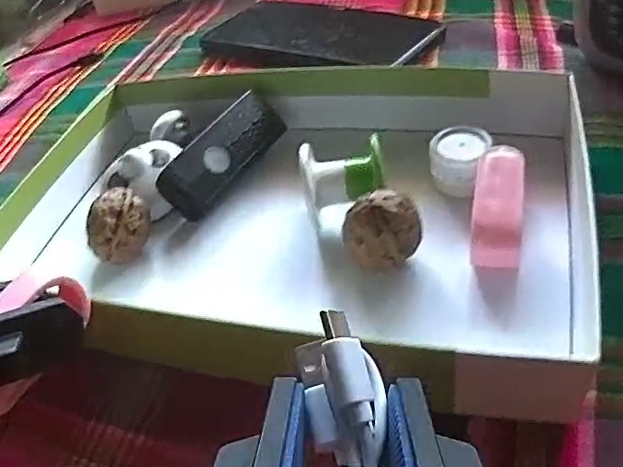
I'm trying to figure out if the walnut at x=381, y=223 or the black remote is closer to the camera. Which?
The walnut is the nearer one.
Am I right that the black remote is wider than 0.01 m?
Yes
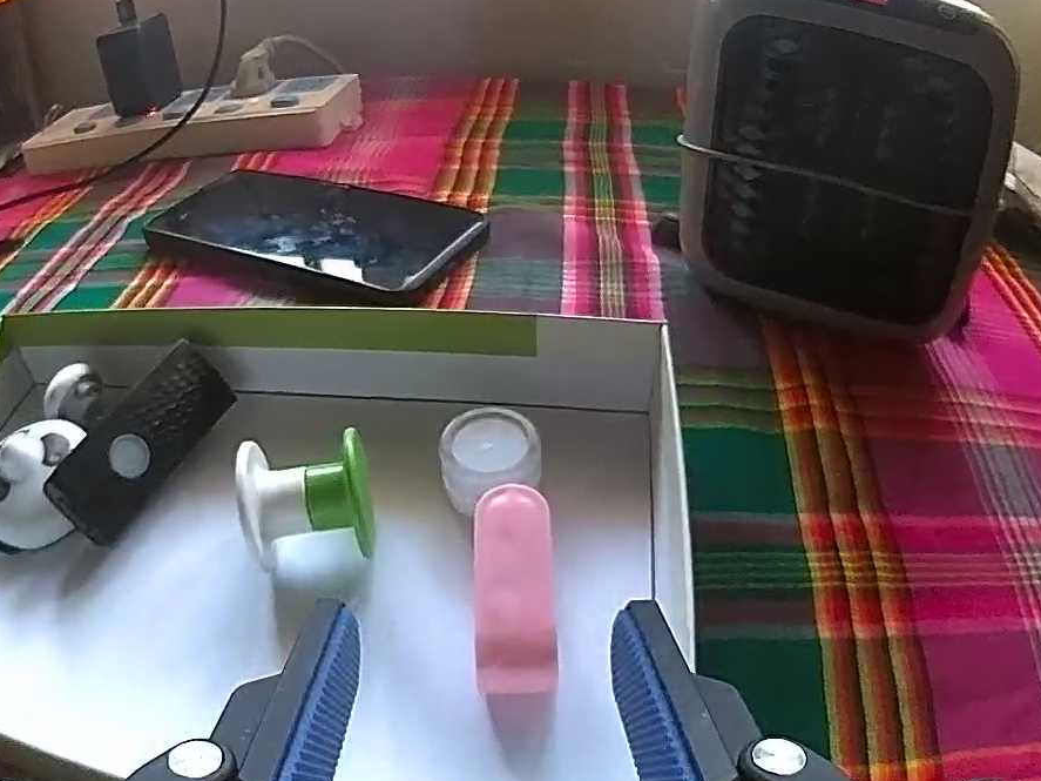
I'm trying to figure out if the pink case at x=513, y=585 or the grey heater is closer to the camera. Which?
The pink case is the nearer one.
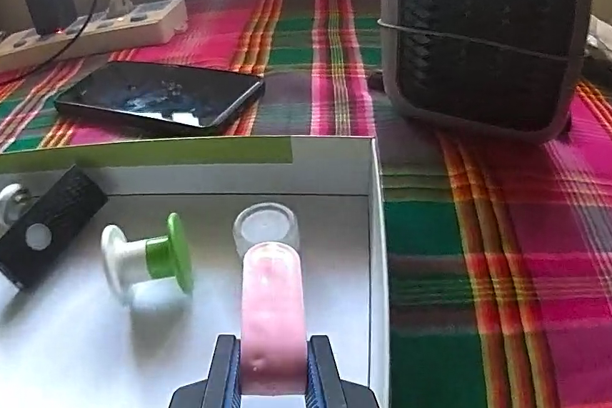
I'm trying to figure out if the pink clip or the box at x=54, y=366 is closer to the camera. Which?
The pink clip is the nearer one.
